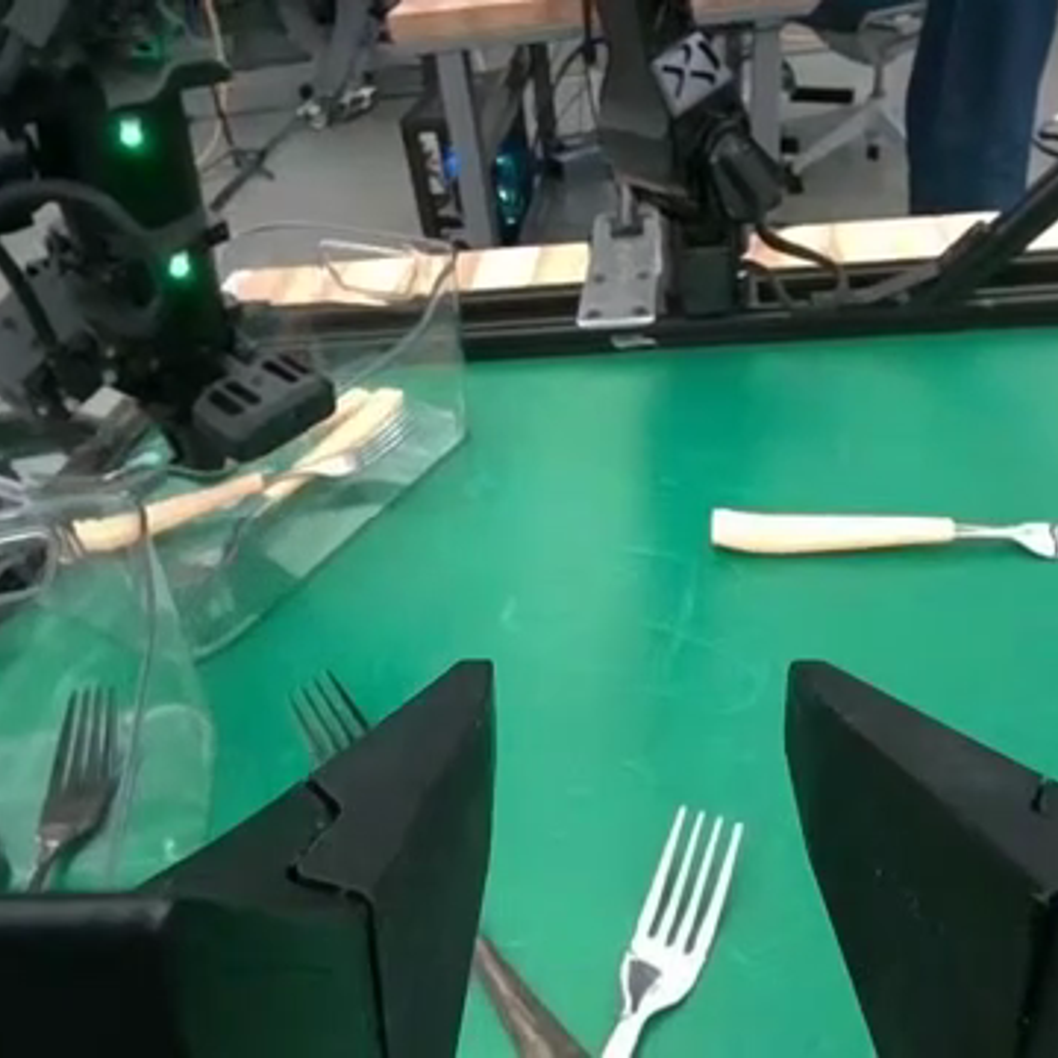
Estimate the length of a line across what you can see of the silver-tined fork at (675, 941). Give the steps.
Real size ≈ 2.4 cm
Edges: (636, 927), (708, 953)
Apparent size = √((708 - 636)² + (953 - 927)²) = 77 px
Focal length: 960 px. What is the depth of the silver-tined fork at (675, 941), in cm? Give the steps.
Depth = focal length × real size / apparent size = 960 × 2.4 / 77 = 29.9 cm
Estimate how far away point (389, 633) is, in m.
0.433
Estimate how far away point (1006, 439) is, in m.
0.486
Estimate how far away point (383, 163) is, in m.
3.417
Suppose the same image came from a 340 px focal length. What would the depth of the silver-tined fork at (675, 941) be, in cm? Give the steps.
Depth = focal length × real size / apparent size = 340 × 2.4 / 77 = 10.6 cm
